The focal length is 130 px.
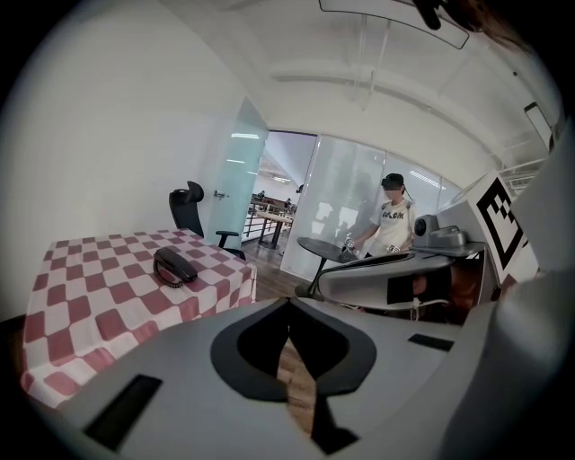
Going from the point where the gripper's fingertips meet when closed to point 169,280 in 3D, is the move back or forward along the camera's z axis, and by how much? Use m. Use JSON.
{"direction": "forward", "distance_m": 0.228}

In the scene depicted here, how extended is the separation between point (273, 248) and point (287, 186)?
5.045 feet

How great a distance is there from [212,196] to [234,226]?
716mm

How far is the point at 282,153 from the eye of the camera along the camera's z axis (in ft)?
7.995

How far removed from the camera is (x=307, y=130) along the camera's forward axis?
1923 mm

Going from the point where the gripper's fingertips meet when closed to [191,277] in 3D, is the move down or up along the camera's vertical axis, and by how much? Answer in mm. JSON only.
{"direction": "down", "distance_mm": 91}

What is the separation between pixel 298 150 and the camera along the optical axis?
229.9 centimetres

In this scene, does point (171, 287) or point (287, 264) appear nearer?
point (171, 287)

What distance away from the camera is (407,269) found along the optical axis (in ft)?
0.244

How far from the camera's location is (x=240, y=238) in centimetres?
246.1

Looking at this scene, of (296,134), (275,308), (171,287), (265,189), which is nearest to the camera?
(275,308)

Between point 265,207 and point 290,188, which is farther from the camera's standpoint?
point 265,207

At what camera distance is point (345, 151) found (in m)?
1.846

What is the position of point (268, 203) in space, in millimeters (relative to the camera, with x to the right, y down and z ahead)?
(-460, -689, 3265)

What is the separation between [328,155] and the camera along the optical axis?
75.79 inches

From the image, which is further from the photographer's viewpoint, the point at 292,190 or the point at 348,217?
the point at 292,190

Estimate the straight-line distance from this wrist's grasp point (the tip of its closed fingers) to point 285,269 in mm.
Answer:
2289

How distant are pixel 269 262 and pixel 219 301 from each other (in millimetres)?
2094

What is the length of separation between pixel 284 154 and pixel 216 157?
1.420 m

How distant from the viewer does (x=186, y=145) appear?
101.8cm

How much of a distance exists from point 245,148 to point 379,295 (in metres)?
2.233

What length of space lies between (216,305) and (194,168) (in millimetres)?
1419

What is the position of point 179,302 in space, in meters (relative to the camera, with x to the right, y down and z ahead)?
(-0.290, 0.191, 0.284)

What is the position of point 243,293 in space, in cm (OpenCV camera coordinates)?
(-20.0, 28.8, 58.6)

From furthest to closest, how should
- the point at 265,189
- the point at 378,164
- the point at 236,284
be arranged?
the point at 265,189
the point at 378,164
the point at 236,284

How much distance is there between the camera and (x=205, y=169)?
1328mm

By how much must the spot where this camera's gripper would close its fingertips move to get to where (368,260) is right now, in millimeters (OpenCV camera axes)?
(78, -23, 19)
